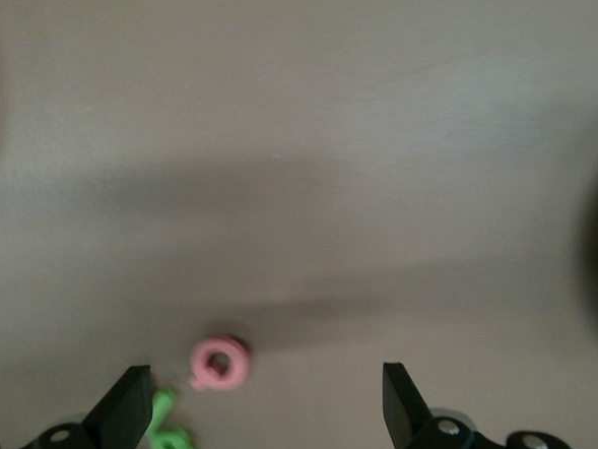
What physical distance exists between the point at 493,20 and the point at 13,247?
0.991 feet

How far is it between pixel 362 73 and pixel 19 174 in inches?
8.07

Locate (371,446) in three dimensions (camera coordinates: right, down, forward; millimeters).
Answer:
(47, 144, 252)

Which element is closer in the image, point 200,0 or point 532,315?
point 200,0

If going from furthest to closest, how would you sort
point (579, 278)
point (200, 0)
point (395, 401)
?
point (579, 278)
point (200, 0)
point (395, 401)

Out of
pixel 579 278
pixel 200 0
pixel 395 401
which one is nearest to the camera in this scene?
pixel 395 401

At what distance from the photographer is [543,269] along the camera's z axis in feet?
0.751

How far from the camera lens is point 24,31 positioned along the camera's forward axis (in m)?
0.212

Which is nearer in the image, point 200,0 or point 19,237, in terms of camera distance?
point 200,0

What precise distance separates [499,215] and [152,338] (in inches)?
8.65

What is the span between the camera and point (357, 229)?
8.96 inches

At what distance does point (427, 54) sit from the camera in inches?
8.29

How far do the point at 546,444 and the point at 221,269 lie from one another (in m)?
0.177

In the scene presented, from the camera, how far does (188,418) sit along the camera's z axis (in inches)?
9.93

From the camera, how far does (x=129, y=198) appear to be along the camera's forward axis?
22.7 cm

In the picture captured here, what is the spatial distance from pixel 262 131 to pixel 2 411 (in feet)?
0.825

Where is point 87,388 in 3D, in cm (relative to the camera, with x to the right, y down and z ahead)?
(-13.7, 10.7, 25.0)

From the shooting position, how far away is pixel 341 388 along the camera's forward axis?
24.6 cm

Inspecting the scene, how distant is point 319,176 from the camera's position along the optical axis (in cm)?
22.3

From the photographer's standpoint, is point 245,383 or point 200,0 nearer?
point 200,0

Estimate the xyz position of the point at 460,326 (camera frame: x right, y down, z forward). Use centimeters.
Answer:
(9.7, 6.2, 23.6)

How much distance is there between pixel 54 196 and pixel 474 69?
0.813 ft

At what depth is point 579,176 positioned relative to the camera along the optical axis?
0.219m
